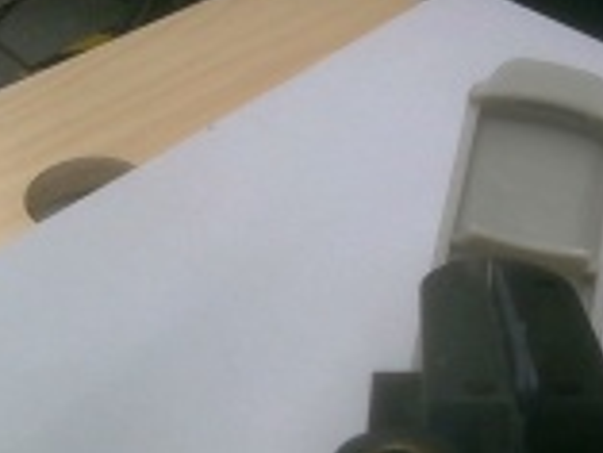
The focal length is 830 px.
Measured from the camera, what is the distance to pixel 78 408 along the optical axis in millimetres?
253

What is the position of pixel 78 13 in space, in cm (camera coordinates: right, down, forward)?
(-42.5, -41.2, 170.6)

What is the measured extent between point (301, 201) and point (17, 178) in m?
0.122

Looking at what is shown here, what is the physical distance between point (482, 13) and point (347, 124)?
138mm

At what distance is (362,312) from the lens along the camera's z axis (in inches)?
11.29

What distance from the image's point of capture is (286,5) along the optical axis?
486mm

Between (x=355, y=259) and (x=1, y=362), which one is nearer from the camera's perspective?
(x=1, y=362)

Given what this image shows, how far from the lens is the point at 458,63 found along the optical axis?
1.363 ft

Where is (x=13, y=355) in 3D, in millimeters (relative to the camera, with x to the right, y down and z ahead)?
(-88, 40, 266)

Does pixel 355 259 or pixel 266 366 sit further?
pixel 355 259

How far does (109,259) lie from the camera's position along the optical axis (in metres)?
0.299

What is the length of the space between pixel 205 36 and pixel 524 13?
0.175 m

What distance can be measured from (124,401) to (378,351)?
8.1cm

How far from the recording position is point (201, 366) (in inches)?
10.47

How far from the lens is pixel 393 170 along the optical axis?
34.6 cm

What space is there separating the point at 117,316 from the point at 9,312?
33 millimetres

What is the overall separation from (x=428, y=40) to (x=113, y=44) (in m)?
0.160

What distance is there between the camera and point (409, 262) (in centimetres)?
30.5

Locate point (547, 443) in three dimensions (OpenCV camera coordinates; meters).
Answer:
(0.024, 0.021, 0.078)

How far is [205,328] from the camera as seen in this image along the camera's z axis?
278mm
